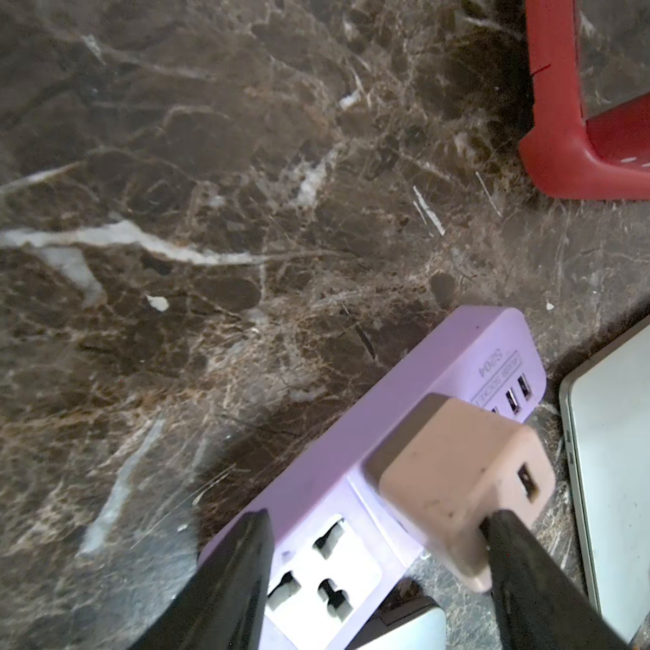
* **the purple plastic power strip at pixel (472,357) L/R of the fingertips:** right
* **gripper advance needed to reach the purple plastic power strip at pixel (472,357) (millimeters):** 66
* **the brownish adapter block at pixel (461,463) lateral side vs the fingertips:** right
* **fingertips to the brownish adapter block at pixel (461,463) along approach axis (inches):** 0.5
